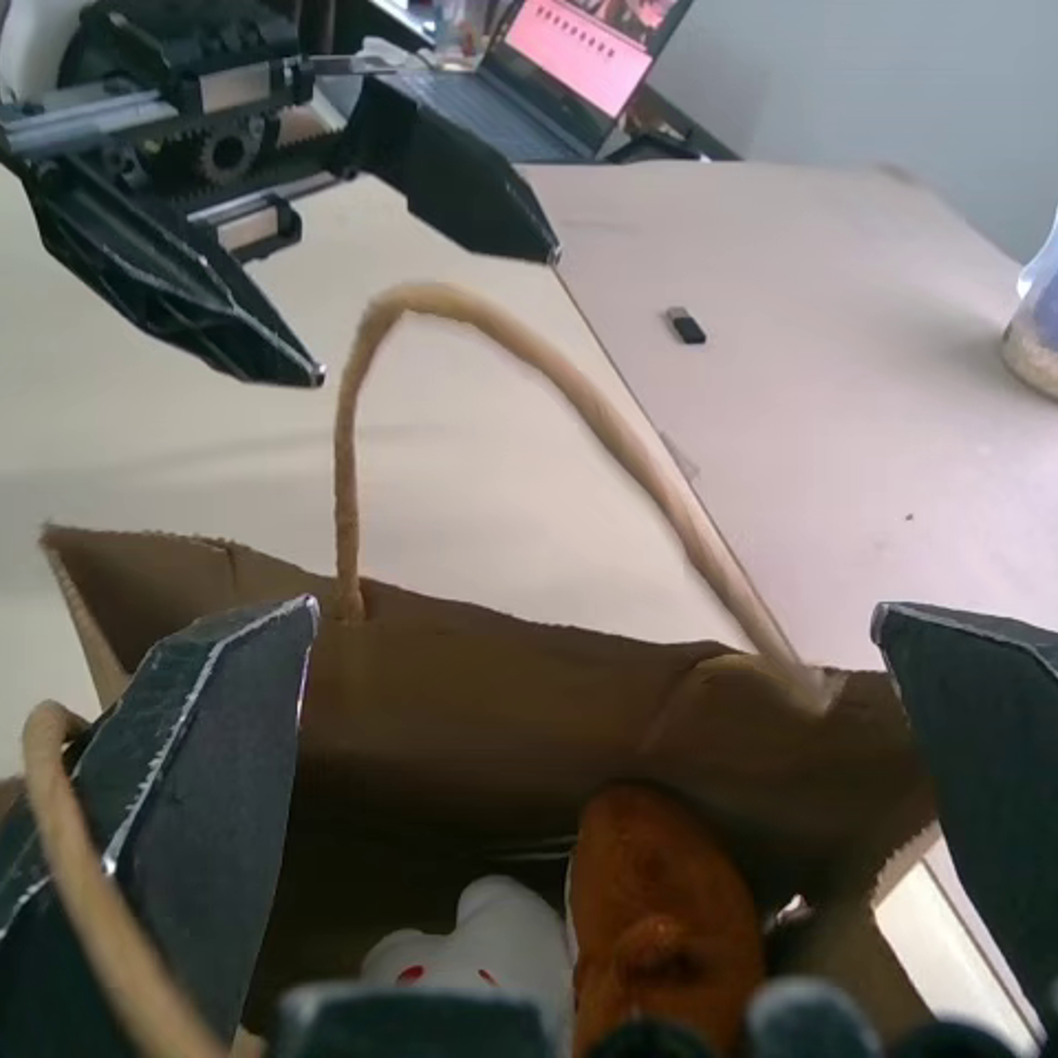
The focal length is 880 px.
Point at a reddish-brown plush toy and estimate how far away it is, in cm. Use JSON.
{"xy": [662, 909], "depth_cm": 18.8}
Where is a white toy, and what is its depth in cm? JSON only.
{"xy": [505, 946], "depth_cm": 20.7}
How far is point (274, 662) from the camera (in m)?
0.087
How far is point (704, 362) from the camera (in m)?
0.498
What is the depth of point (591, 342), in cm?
48.7
